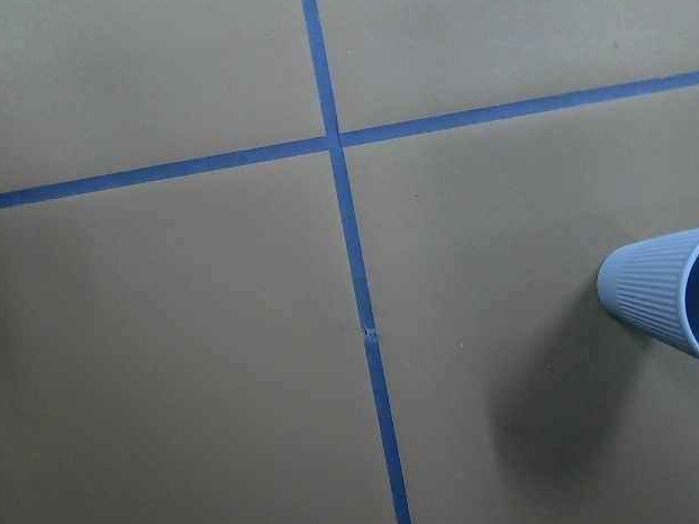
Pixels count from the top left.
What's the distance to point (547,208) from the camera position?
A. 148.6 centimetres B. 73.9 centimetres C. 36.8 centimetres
C. 36.8 centimetres
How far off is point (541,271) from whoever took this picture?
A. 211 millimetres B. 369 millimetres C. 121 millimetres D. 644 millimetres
B. 369 millimetres
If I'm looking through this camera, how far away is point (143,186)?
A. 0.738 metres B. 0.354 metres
B. 0.354 metres
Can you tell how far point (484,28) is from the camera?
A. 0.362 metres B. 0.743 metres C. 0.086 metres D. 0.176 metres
A. 0.362 metres
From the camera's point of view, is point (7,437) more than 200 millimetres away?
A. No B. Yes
B. Yes
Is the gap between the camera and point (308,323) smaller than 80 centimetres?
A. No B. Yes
B. Yes
